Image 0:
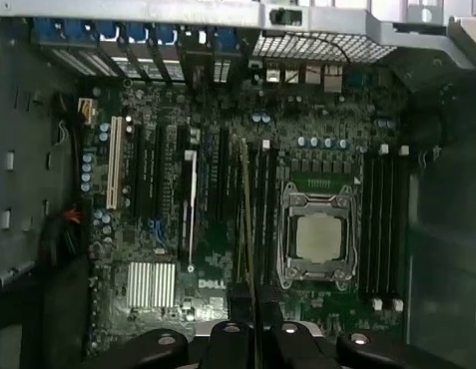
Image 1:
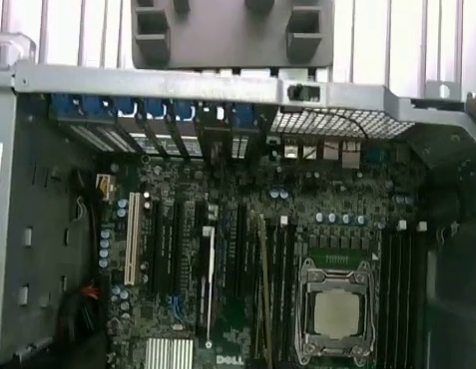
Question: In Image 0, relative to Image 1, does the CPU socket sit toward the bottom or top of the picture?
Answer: top

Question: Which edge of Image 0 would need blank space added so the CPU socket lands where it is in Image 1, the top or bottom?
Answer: top

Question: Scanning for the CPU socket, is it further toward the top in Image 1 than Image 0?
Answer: no

